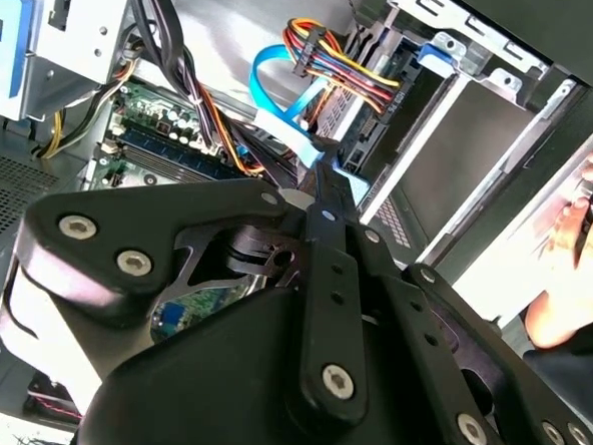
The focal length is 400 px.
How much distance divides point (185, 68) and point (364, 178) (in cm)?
14.1

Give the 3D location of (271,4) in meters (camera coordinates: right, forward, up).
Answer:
(-0.019, 0.309, 0.173)

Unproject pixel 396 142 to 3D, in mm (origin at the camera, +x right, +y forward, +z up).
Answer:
(54, 214, 43)

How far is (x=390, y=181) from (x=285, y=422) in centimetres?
17.8

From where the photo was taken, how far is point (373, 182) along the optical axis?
0.738 ft

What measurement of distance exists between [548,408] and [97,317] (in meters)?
0.10

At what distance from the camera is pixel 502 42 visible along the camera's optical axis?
0.17 metres

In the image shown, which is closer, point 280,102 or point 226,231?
point 226,231

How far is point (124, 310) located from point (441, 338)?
0.07 m

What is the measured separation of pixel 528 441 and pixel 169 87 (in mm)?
338

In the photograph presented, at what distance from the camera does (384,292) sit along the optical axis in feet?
0.32

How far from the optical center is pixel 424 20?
166 mm

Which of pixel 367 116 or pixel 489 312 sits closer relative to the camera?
pixel 367 116

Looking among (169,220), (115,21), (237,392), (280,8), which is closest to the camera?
(237,392)

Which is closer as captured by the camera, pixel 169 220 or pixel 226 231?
pixel 169 220

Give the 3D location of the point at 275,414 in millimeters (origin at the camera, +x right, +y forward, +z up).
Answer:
(-3, 63, -30)

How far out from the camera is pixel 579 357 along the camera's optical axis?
533mm

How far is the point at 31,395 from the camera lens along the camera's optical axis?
0.32 metres

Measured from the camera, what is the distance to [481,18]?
0.540 feet

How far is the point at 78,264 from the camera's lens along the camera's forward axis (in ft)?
0.22

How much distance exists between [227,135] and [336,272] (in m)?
0.22

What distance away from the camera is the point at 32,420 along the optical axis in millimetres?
313

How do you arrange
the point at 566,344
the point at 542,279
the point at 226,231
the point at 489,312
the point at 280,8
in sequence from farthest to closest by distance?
the point at 566,344 → the point at 489,312 → the point at 542,279 → the point at 280,8 → the point at 226,231
